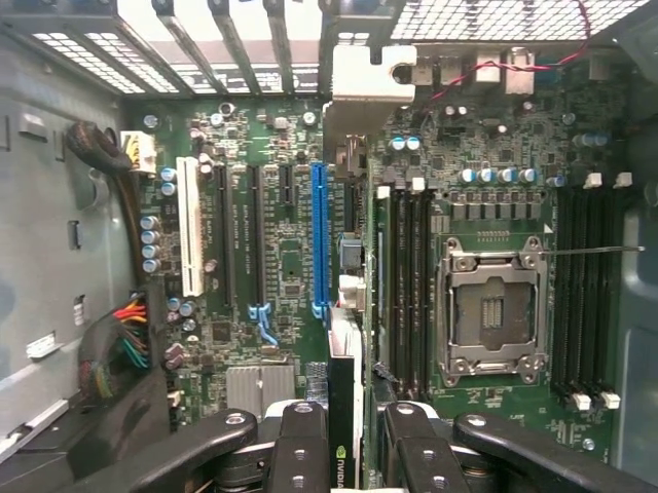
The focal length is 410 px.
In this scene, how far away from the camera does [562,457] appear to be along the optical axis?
3.34 inches

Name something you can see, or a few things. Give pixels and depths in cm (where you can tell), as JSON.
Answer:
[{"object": "gpu", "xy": [341, 453]}, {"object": "processor socket", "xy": [491, 307], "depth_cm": 27.3}]

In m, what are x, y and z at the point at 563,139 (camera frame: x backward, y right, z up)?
(-0.266, 0.156, 0.074)

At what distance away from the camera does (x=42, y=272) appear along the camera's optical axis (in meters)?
0.177

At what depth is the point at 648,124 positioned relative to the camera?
25.0cm

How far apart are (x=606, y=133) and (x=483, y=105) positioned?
0.085 meters

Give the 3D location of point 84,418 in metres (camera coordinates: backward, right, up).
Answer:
(-0.178, -0.108, -0.075)

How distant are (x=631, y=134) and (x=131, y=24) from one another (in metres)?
0.295

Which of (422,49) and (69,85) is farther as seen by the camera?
(422,49)

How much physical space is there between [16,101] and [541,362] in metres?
0.327

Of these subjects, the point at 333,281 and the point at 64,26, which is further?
the point at 333,281

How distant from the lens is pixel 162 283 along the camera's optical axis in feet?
0.855

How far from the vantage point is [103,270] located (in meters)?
0.227

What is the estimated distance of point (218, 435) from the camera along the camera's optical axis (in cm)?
9.3

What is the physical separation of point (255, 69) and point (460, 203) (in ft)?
0.489

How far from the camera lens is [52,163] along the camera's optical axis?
0.186 m

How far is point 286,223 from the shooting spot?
10.37 inches

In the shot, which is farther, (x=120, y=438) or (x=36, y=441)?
(x=120, y=438)
